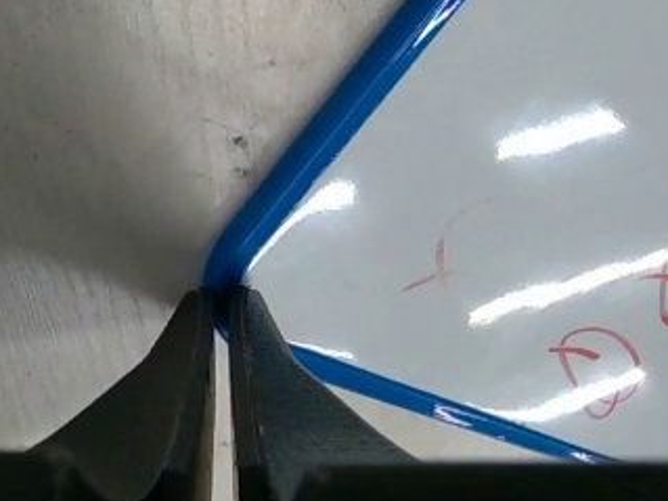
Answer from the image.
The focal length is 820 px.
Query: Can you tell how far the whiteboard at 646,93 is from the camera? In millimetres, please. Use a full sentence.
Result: From the lens, the whiteboard at 646,93 is about 161 millimetres away.
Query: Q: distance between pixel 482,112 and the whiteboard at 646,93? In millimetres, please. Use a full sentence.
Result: The actual distance between pixel 482,112 and the whiteboard at 646,93 is close to 35 millimetres.
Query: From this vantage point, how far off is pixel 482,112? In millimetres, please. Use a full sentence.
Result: Pixel 482,112 appears at a camera distance of 148 millimetres.
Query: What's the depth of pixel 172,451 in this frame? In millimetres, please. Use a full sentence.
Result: Pixel 172,451 sits 78 millimetres from the camera.
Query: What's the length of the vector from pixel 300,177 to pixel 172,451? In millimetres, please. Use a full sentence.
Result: Measured in 3D, the distance from pixel 300,177 to pixel 172,451 is 72 millimetres.
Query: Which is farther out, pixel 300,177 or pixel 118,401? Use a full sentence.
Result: As for pixel 300,177 and pixel 118,401, the farther away is pixel 300,177.
